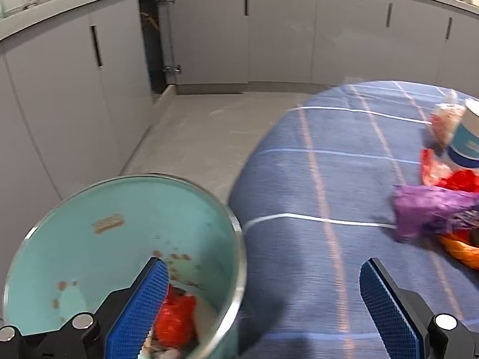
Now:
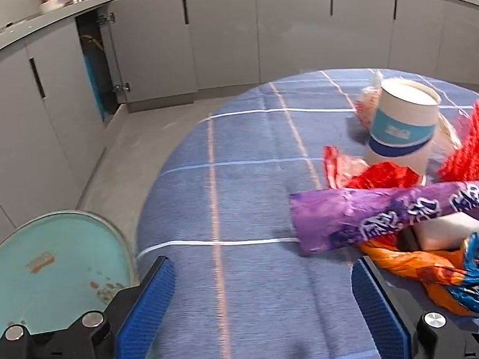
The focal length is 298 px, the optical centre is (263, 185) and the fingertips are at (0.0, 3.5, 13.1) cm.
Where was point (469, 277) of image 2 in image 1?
out of view
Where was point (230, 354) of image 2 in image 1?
[348, 317]
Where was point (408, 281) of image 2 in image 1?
[476, 272]
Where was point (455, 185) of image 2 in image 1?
out of view
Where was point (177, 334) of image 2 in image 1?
[302, 296]
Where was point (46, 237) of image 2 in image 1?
[122, 198]
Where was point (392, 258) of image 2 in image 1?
[467, 251]
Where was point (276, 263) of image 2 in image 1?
[377, 244]
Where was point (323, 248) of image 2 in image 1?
[414, 235]
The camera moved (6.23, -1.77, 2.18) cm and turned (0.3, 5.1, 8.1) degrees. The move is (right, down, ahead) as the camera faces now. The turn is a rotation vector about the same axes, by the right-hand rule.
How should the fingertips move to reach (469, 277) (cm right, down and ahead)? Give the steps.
Same point in image 1: out of view, so can't triangulate
Depth ≈ 14.2 cm
Right of the camera ≈ 12.5 cm
Down from the camera ≈ 5.6 cm
Offset = (right, down, depth) - fingertips = (12.5, 5.6, 14.2) - (0.0, 3.5, 13.1) = (12.5, 2.1, 1.1) cm
Would closing now pinch that exact spot? no
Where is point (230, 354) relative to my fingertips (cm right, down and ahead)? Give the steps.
Same point in image 1: (348, 317)
Lens distortion: too large to triangulate
Depth ≈ 13.7 cm
Right of the camera ≈ -1.7 cm
Down from the camera ≈ 8.8 cm
Offset = (right, down, depth) - fingertips = (-1.7, 8.8, 13.7) - (0.0, 3.5, 13.1) = (-1.7, 5.3, 0.6) cm
Would closing now pinch that exact spot? no
